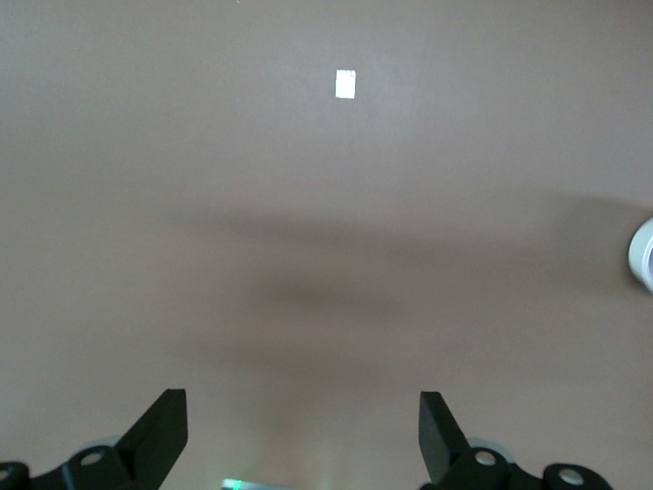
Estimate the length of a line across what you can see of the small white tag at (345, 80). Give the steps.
Physical span ≈ 3.4 cm
Edge pixels: (345, 69), (345, 98)
Span in the image = 98 - 69 = 29 px
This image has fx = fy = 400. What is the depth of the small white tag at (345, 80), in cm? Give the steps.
Depth = focal length × physical span / span in the image = 400 × 3.4 / 29 = 46.9 cm
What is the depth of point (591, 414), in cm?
59.8
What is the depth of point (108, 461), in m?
0.102
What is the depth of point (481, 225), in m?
0.534
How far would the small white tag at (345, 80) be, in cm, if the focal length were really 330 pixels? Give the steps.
Depth = focal length × physical span / span in the image = 330 × 3.4 / 29 = 38.7 cm
